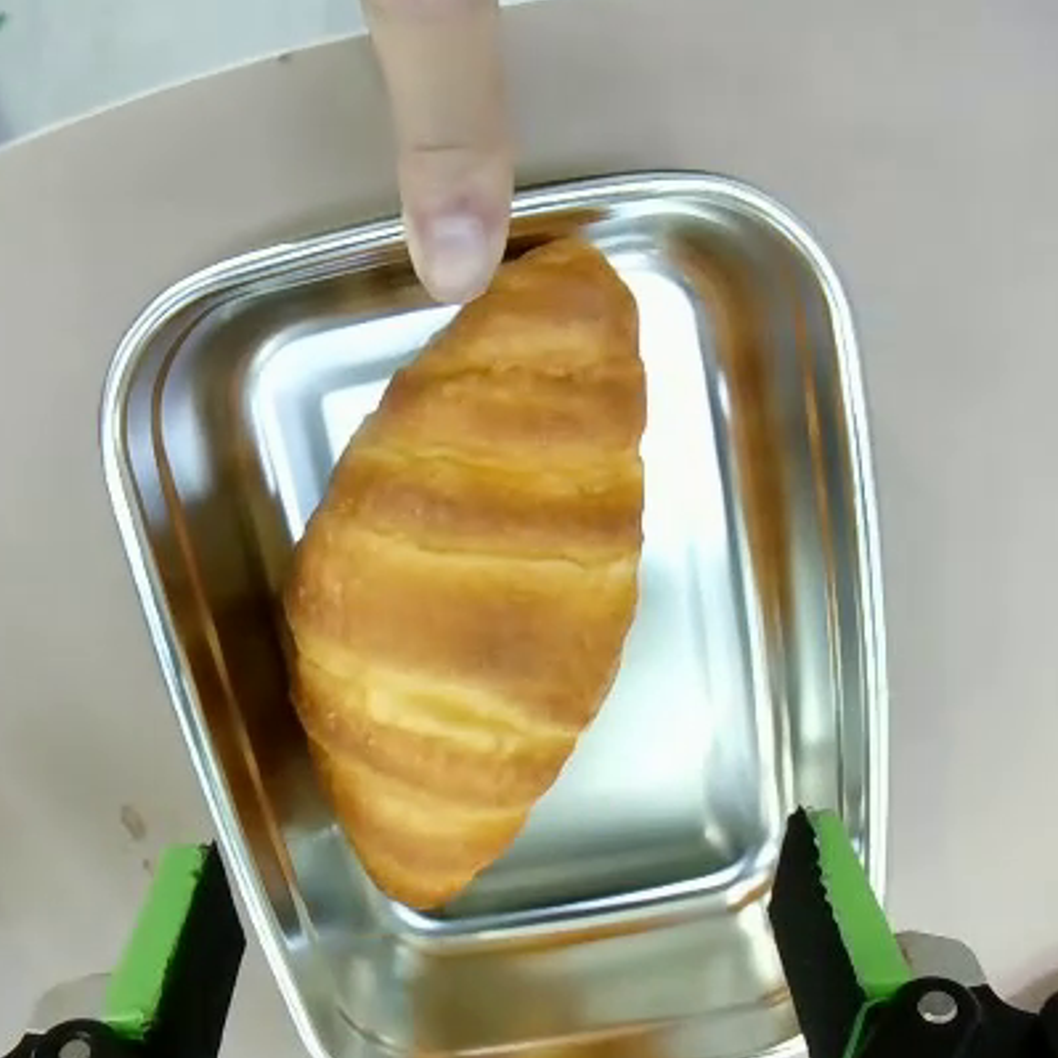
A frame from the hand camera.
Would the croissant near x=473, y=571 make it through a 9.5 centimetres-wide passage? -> yes
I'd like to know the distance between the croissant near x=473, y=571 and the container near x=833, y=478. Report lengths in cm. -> 6.8 centimetres
